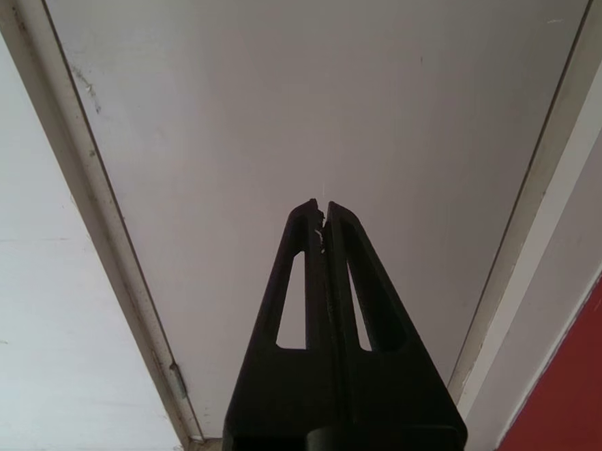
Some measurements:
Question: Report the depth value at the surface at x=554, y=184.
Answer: approximately 54.5 cm

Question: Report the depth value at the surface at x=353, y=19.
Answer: approximately 42.9 cm

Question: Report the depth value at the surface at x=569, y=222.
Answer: approximately 54.5 cm

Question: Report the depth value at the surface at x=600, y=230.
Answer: approximately 55.3 cm

